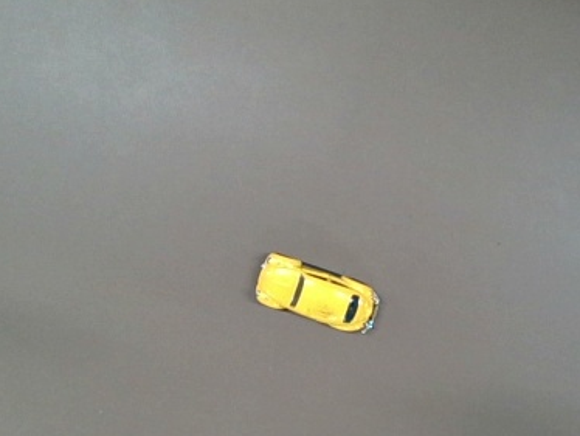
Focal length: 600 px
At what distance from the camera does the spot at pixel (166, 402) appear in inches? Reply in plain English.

The picture puts the spot at pixel (166, 402) at a depth of 22.2 inches.

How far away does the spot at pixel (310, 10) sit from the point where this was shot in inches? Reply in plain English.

In this image, the depth of the spot at pixel (310, 10) is roughly 21.8 inches.

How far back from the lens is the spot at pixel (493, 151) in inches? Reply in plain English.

From where the picture was taken, the spot at pixel (493, 151) is about 21.4 inches away.

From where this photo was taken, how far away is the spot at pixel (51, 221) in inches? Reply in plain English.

In this image, the depth of the spot at pixel (51, 221) is roughly 22.5 inches.

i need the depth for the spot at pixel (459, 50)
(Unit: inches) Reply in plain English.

Looking through the camera, the spot at pixel (459, 50) is about 21.4 inches away.

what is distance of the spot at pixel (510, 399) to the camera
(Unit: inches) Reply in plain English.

The spot at pixel (510, 399) appears at a camera distance of 21.3 inches.

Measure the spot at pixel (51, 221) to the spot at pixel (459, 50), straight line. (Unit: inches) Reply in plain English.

The spot at pixel (51, 221) and the spot at pixel (459, 50) are 16.0 inches apart.

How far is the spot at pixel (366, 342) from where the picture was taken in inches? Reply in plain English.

Measured from the camera, the spot at pixel (366, 342) is 21.7 inches away.

